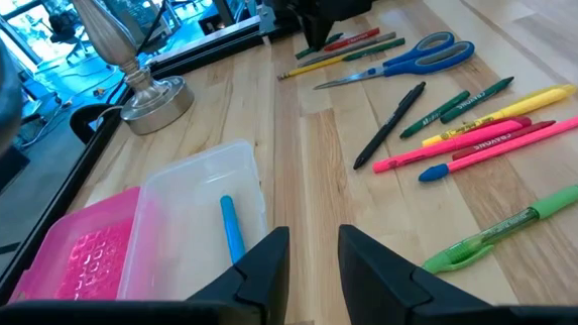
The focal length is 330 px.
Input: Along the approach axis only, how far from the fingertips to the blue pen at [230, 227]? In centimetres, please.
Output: 18.0
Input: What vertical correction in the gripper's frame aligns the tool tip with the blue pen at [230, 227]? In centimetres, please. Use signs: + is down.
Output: +8.7
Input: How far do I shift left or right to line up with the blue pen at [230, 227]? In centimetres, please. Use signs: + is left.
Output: +6.3
